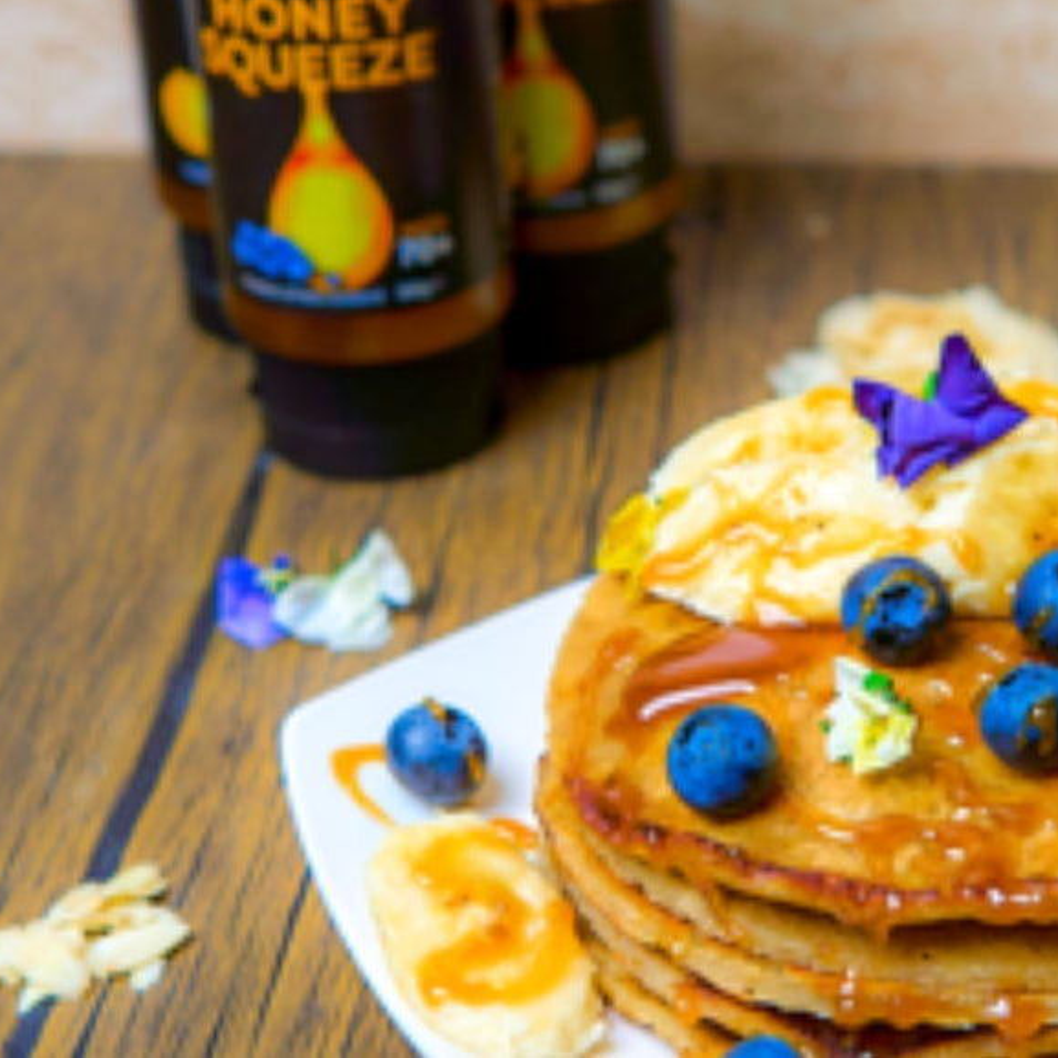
Is the bottle cap at x=382, y=411 farther from the camera than the top pancake at x=950, y=774, or is it the other way around? Reply in plain English.

The bottle cap is the more distant one.

Work out how far the point at x=189, y=492 is from the camera's viewpoint. Reply in plain English.

The depth is 56.4 centimetres.

How far does the camera sit from the point at x=418, y=439? Reply in plain English.

Roughly 56.5 centimetres.

So how far away from us is the point at x=723, y=754 in this picture? Reply in plain English.

Maybe 41.9 centimetres.

